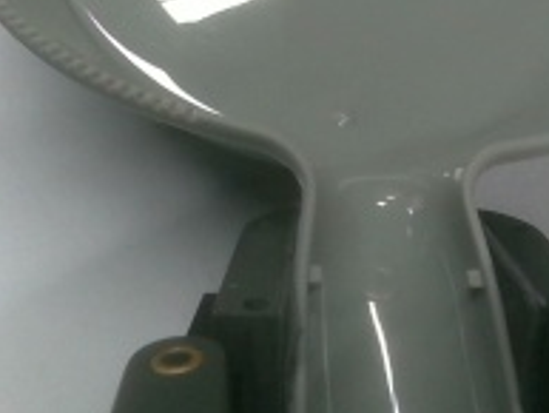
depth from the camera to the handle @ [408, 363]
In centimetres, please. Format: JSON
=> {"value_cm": 8.1}
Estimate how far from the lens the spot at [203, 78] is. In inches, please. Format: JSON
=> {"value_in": 6.0}
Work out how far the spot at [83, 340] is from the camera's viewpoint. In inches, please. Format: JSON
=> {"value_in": 5.0}
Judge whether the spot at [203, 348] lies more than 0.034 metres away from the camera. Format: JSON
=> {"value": true}
